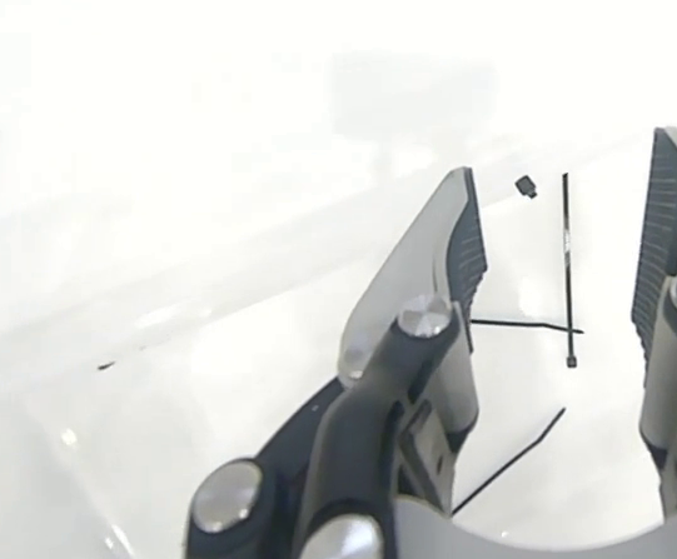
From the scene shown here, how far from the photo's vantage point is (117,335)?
0.298m

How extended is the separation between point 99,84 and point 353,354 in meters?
0.218

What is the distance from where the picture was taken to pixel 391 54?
0.230 meters

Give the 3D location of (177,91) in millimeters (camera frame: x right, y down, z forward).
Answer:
(-61, -78, 256)

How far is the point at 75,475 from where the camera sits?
0.324 m

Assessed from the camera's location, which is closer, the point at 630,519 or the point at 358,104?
the point at 358,104

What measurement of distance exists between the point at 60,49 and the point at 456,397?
237mm

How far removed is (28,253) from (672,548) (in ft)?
0.918

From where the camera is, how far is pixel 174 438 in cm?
31.0

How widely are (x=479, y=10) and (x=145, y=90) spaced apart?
137 mm

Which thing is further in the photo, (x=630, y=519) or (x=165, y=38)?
(x=630, y=519)

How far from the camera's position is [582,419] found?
0.880 feet

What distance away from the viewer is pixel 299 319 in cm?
28.0

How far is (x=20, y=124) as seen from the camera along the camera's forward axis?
27.3 centimetres

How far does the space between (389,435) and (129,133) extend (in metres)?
0.225

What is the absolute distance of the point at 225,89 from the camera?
9.89 inches

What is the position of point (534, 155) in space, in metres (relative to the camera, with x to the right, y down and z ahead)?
(0.083, -0.052, 0.230)

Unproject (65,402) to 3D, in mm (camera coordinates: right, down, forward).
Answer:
(-103, 46, 313)

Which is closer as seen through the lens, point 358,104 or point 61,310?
point 358,104

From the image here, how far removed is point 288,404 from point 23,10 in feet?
0.622

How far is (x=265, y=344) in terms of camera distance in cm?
28.7
